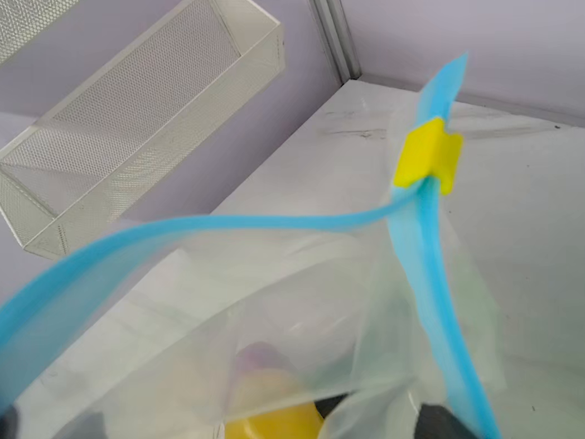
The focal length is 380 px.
**Let me know the depth of the spot at pixel (x=569, y=122).**
16.1 inches

**Does the spot at pixel (x=23, y=98) or the spot at pixel (x=356, y=48) sit farther from the camera?**
the spot at pixel (x=356, y=48)

**what is distance between the spot at pixel (x=334, y=14) and the spot at pixel (x=570, y=38)**
12.3 inches

**The spot at pixel (x=567, y=38) or the spot at pixel (x=334, y=14): which one is farther away from the camera?**
the spot at pixel (x=334, y=14)

**What's the distance to the spot at pixel (x=570, y=38) from the camera position?**
14.8 inches

**What distance separates the spot at pixel (x=330, y=167) from the camera?**
19.9 inches

**Straight-line distance, the spot at pixel (x=356, y=48) to the spot at pixel (x=23, y=98)?**
18.9 inches

